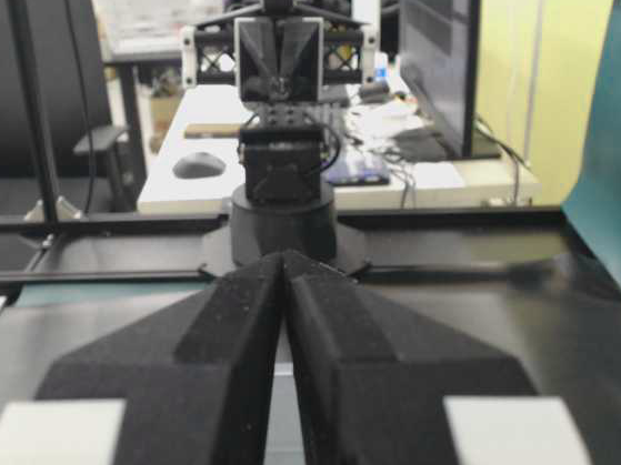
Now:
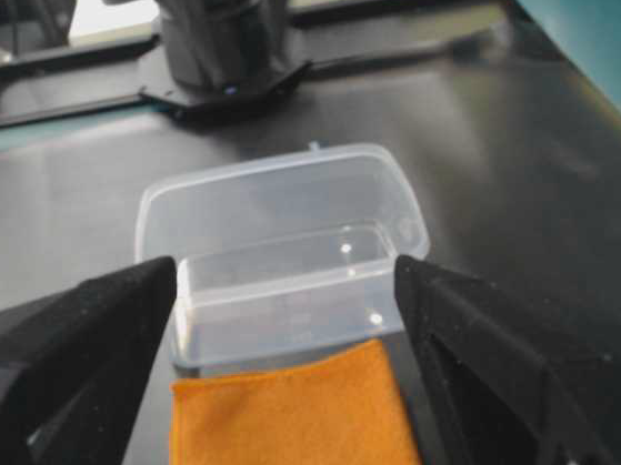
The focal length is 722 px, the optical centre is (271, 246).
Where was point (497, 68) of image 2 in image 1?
[558, 300]
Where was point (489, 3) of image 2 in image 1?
[550, 233]
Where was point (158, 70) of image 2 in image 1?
[220, 249]
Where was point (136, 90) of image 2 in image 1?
[196, 266]
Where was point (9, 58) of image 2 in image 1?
[79, 215]
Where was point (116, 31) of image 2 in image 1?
[183, 204]
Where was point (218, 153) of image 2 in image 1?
hidden
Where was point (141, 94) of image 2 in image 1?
[200, 271]
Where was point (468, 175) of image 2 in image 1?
hidden
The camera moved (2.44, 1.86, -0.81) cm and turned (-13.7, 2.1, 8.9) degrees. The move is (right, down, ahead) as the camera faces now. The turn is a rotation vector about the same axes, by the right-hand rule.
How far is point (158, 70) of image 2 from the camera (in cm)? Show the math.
Same point in image 1: (220, 249)
Lens distortion: small
Corrected for the turn = (220, 249) rotated by (13.7, -2.1, -8.9) degrees = (179, 84)
Shift in x = 179 - 158 = 21 px
Pixels from centre = 179 - 271 = -92 px
Depth = (focal length · move right - pixels from centre · move ahead) / shift = (722 · 2.44 - (-92) · (-0.81)) / 21 = (1761.68 - 74.52) / 21 = 1687.16 / 21 = 80.3 cm
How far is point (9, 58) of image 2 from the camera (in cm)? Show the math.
Same point in image 1: (79, 215)
Lens distortion: small
Corrected for the turn = (79, 215) rotated by (13.7, -2.1, -8.9) degrees = (27, 71)
Shift in x = 27 - 9 = 18 px
Pixels from centre = 27 - 271 = -244 px
Depth = (focal length · move right - pixels from centre · move ahead) / shift = (722 · 2.44 - (-244) · (-0.81)) / 18 = (1761.68 - 197.64) / 18 = 1564.04 / 18 = 86.9 cm
